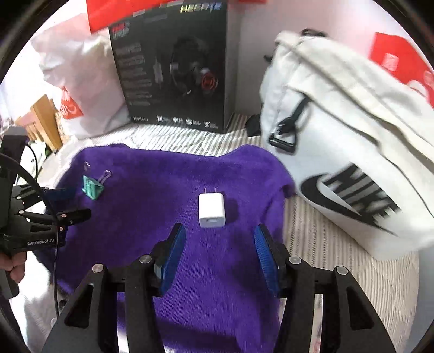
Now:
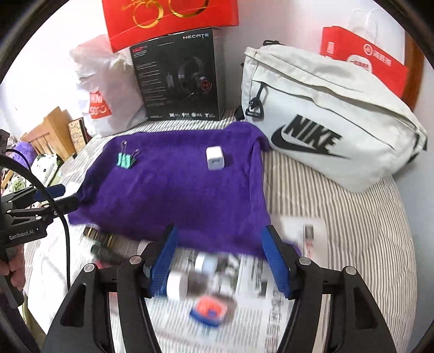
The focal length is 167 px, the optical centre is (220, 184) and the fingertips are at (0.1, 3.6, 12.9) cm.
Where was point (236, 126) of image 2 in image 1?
[249, 155]
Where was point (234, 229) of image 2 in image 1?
[230, 327]
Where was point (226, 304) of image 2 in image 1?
out of view
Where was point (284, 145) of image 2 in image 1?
[317, 199]
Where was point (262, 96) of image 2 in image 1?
[302, 118]
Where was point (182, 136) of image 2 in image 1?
[166, 161]
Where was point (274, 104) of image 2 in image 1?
[319, 136]
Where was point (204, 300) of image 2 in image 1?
out of view
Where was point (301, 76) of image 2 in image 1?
[363, 99]
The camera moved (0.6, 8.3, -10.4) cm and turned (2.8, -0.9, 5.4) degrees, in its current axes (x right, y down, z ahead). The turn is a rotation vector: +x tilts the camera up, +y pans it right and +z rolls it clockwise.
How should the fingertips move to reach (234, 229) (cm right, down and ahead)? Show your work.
Same point in image 1: (230, 327)
Lens distortion: too large to triangulate
Depth ≈ 20.9 cm
Right of the camera ≈ 1.8 cm
Down from the camera ≈ 5.8 cm
From the fingertips = (right, down, depth) − fingertips = (1.8, 5.8, 20.9) − (0.1, 3.6, 12.9) = (1.7, 2.2, 8.0) cm
Would the fingertips close on that exact spot? no
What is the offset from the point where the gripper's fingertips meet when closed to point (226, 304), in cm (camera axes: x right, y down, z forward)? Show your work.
Same point in image 1: out of view, so can't triangulate
Depth ≈ 14.6 cm
Right of the camera ≈ 0.6 cm
Down from the camera ≈ 12.9 cm
From the fingertips = (right, down, depth) − fingertips = (0.6, 12.9, 14.6) − (0.1, 3.6, 12.9) = (0.5, 9.3, 1.7) cm
Would the fingertips close on that exact spot? no
